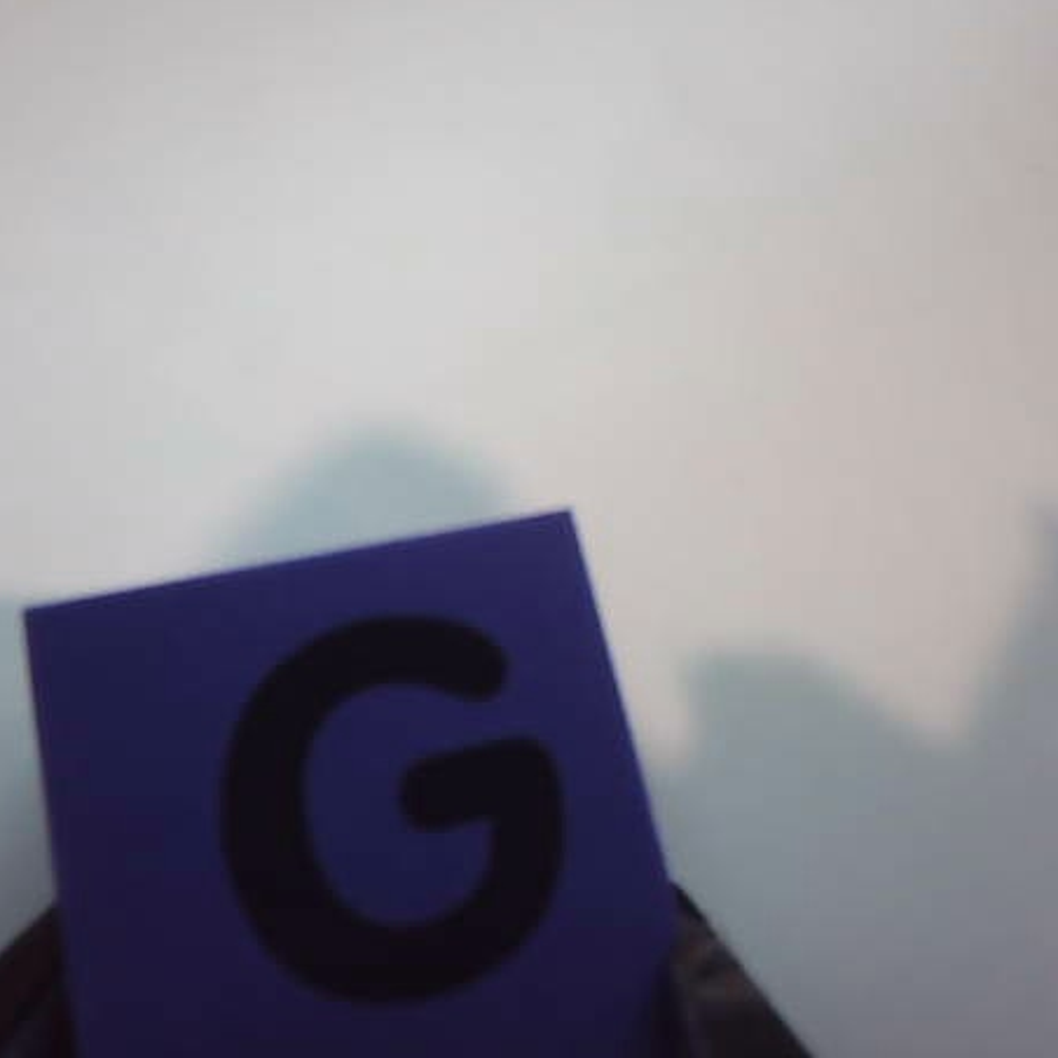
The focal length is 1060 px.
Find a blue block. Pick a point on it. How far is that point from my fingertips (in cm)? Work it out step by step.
Where the fingertips would meet: at (379, 924), depth ≈ 9.5 cm
Blue block: at (347, 794), depth ≈ 9.1 cm
Forward = object depth - fingertip depth = 9.1 - 9.5 = -0.4 cm
Right of the fingertips ≈ -0.2 cm
Down from the fingertips ≈ -1.3 cm
Distance = √(forward² + right² + down²) = √((-0.4)² + (-0.2)² + (-1.3)²) = 1.4 cm
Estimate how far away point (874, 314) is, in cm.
18.5
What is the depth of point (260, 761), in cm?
9.0
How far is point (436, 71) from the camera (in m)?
0.177
